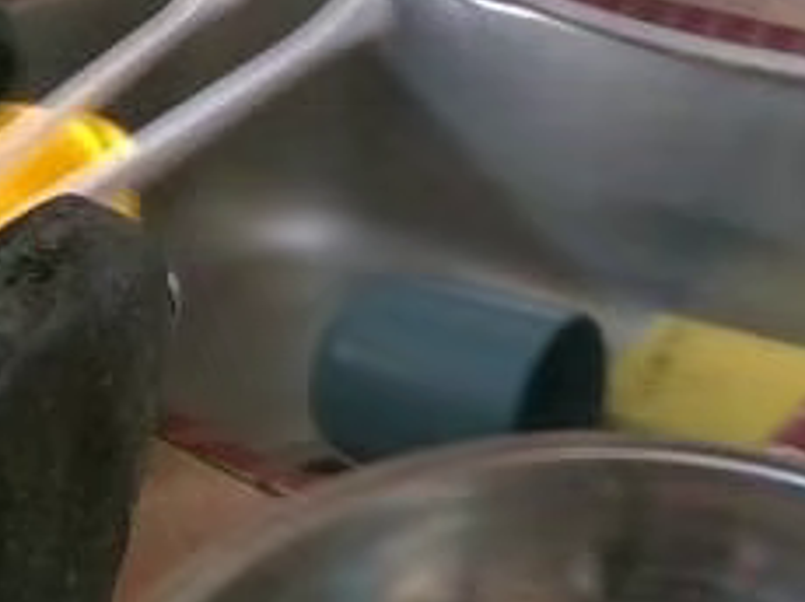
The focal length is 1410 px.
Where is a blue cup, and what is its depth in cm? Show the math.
Position in the image: (428, 358)
Opposite edges: (314, 377), (601, 333)
Apparent size = sqrt((601 - 314)^2 + (377 - 333)^2) = 290 px
Physical size: about 10.5 cm
Depth = focal length * physical size / apparent size = 1410 * 10.5 / 290 = 51.1 cm
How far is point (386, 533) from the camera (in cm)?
20.9
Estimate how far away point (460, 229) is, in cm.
64.1
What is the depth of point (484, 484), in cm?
21.6
